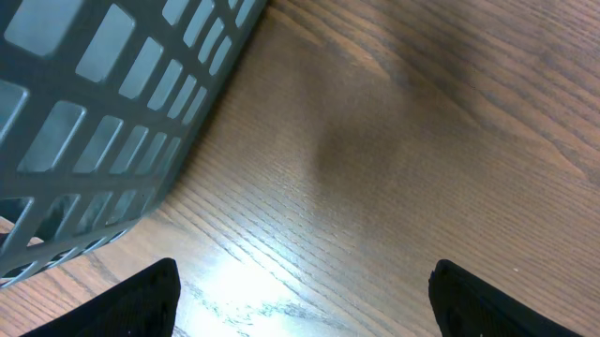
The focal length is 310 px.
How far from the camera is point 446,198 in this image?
9.01 inches

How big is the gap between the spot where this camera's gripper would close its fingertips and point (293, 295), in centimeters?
15.0

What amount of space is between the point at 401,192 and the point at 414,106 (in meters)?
0.068

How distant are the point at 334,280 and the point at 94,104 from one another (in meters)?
0.190

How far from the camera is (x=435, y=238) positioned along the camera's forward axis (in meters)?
0.227

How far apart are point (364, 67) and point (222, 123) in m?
0.122

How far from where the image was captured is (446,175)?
0.230 metres

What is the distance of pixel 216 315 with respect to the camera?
235 millimetres

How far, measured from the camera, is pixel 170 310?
9.7cm

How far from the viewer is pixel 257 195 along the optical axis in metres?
0.240

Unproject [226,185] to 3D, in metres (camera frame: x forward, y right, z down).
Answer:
(0.242, -0.061, 0.013)

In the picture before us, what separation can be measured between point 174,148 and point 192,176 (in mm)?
52

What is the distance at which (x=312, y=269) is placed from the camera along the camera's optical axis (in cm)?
23.2

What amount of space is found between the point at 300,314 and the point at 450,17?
0.853 ft

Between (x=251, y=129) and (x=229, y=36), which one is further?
(x=251, y=129)

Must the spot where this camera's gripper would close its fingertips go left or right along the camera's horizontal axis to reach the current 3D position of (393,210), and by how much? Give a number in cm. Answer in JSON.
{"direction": "right", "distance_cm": 7.0}

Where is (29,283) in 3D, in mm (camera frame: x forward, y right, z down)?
(248, -225, 94)

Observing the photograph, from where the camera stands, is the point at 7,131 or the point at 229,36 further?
the point at 229,36

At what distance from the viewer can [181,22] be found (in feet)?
0.450

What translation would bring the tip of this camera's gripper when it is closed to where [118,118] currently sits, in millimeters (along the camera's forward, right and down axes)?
(34, -78, -55)

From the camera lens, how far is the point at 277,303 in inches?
9.14

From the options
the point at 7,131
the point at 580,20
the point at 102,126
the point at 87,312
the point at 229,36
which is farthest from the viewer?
the point at 580,20

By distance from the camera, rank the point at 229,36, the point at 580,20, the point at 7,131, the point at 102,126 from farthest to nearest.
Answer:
1. the point at 580,20
2. the point at 229,36
3. the point at 102,126
4. the point at 7,131

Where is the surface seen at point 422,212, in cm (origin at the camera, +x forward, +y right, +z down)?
(22.9, 9.0, 3.3)

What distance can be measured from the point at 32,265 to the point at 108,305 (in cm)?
8.6

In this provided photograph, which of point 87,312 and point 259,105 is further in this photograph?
point 259,105

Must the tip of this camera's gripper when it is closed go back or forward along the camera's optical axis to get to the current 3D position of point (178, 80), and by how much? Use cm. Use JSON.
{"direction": "forward", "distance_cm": 6.3}
